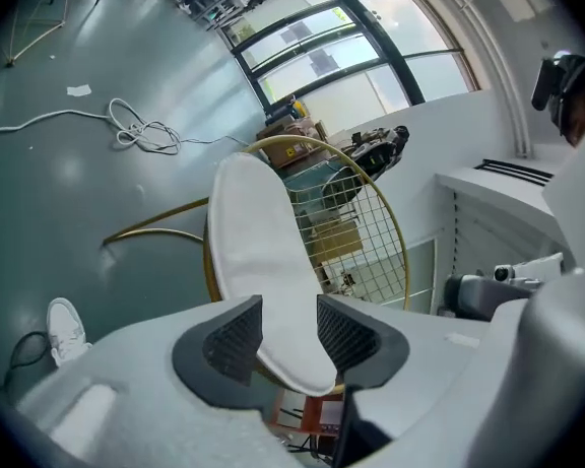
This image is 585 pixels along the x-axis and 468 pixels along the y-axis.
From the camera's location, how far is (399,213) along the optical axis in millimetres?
2357

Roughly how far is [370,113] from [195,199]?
286.5 centimetres

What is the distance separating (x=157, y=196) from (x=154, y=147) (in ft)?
0.766

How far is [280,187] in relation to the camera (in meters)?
0.313

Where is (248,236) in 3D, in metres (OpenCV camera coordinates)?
(-0.051, 0.003, 0.173)

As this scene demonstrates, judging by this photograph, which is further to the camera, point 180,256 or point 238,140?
point 238,140

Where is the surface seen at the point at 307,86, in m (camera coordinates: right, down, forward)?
(0.269, -2.416, 1.899)

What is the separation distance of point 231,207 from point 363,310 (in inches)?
5.82

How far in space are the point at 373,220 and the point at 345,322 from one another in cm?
276.5

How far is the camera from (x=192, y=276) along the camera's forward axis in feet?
1.667

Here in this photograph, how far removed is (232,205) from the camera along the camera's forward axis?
156 mm

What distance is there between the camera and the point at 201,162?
2.297 ft

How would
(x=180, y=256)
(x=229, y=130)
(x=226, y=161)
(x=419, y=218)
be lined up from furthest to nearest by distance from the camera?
(x=419, y=218), (x=229, y=130), (x=180, y=256), (x=226, y=161)

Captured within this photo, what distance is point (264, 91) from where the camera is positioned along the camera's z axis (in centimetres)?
204.5

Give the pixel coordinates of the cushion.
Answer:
[259,241]

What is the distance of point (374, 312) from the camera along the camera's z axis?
0.085m

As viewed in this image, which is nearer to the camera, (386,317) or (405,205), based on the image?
(386,317)

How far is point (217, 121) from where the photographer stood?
3.010ft
